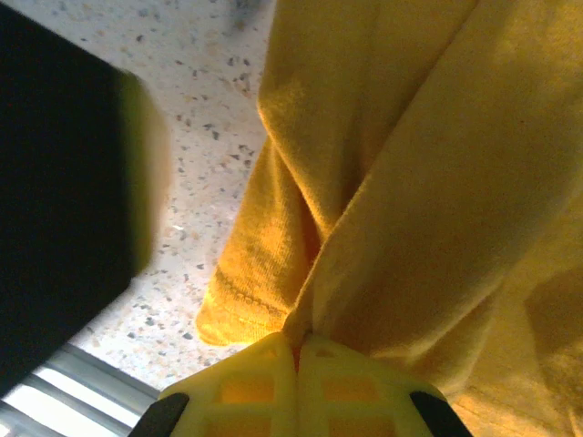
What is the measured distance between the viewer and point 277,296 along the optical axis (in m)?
0.092

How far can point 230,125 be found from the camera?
0.106 metres

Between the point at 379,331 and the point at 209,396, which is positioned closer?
the point at 209,396

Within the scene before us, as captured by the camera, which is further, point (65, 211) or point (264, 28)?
point (264, 28)

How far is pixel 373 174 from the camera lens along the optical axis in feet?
0.271

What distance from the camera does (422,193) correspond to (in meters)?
0.084

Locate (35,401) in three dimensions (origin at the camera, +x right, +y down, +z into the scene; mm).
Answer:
(-128, 89, 175)

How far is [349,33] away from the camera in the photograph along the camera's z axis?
0.081 meters

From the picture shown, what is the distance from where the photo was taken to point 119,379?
153 mm

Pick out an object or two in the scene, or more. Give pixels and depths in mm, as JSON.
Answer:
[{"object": "cloth", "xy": [409, 183], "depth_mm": 84}]

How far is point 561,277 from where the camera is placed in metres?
0.092

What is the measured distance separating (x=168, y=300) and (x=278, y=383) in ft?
0.258

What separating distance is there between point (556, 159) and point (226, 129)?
3.35 inches

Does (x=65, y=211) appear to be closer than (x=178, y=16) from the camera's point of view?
Yes

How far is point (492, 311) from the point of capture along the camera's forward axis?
92 millimetres

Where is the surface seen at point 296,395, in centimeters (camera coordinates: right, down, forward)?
(0.1, 3.1, 6.3)

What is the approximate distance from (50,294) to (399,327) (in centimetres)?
7.2
